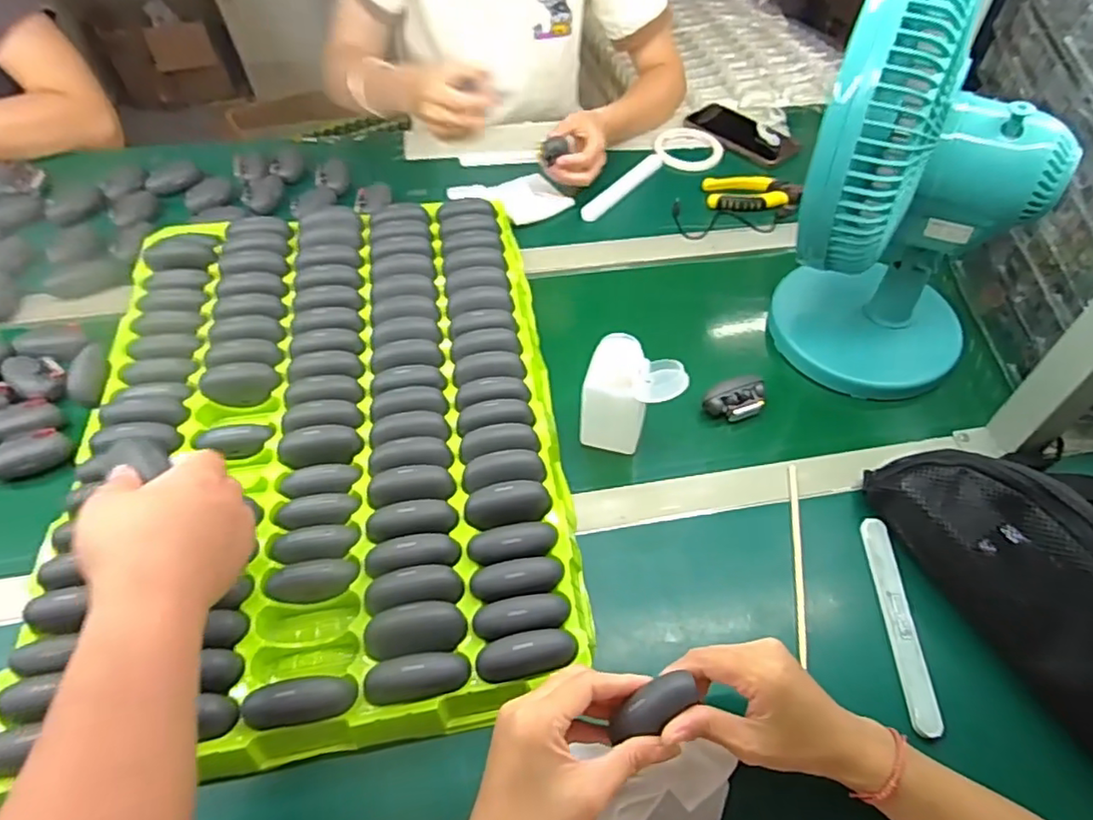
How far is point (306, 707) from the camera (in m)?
0.399
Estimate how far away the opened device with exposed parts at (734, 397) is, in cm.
60.1
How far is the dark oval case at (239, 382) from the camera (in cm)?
56.9
